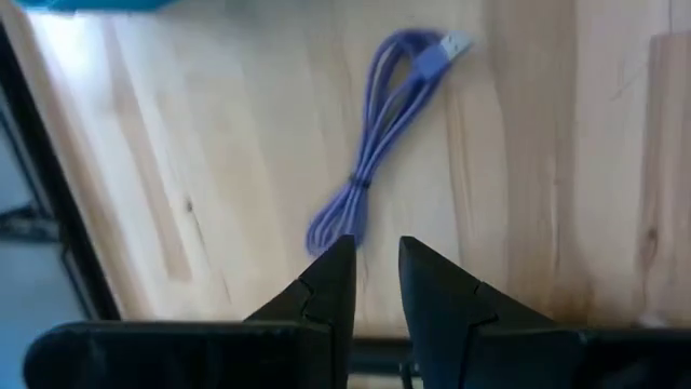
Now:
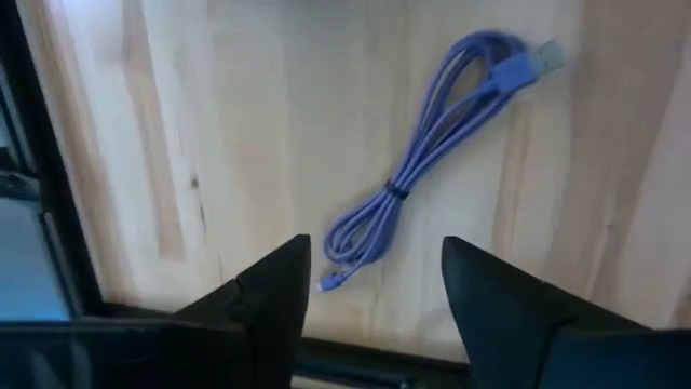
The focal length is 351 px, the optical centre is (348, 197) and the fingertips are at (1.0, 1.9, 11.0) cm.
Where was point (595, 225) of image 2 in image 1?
[543, 186]
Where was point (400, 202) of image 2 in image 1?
[364, 192]
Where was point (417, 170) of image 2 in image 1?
[372, 160]
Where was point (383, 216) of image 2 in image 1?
[352, 207]
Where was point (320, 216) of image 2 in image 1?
[300, 217]
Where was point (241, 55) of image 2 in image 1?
[210, 87]
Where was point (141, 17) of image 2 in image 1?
[125, 71]
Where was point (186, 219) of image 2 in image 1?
[187, 240]
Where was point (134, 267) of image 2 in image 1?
[148, 292]
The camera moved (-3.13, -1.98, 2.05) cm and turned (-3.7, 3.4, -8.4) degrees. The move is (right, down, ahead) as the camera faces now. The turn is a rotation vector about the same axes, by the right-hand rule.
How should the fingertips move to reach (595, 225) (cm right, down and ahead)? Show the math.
Same point in image 1: (543, 186)
Lens distortion: small
Without the rotation = (543, 186) rotated by (3.7, -3.4, 8.4) degrees = (518, 190)
Disparity in x = 518 - 595 = -77 px
Pixels from centre = 518 - 348 = 170 px
Depth = (focal length * move right - pixels from centre * move ahead) / disparity = (351 * (-3.13) - 170 * 2.05) / (-77) = (-1098.63 - 348.5) / (-77) = -1447.13 / (-77) = 18.8 cm
Right of the camera ≈ 13.4 cm
Down from the camera ≈ 1.5 cm
From the fingertips = (right, down, depth) - fingertips = (13.4, 1.5, 18.8) - (1.0, 1.9, 11.0) = (12.4, -0.4, 7.8) cm
Between the fingers? no
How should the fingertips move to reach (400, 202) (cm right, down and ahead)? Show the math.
Same point in image 1: (364, 192)
Lens distortion: small
Without the rotation = (364, 192) rotated by (3.7, -3.4, 8.4) degrees = (345, 170)
Disparity in x = 345 - 400 = -55 px
Pixels from centre = 345 - 348 = -3 px
Depth = (focal length * move right - pixels from centre * move ahead) / disparity = (351 * (-3.13) - (-3) * 2.05) / (-55) = (-1098.63 - (-6.15)) / (-55) = -1092.48 / (-55) = 19.9 cm
Right of the camera = (x - centre x) * depth / focal length = (400 - 348) * 19.9 / 351 = 2.9 cm
Down from the camera = (y - centre y) * depth / focal length = (202 - 197) * 19.9 / 351 = 0.3 cm
From the fingertips = (right, down, depth) - fingertips = (2.9, 0.3, 19.9) - (1.0, 1.9, 11.0) = (1.9, -1.6, 8.9) cm
Between the fingers? no
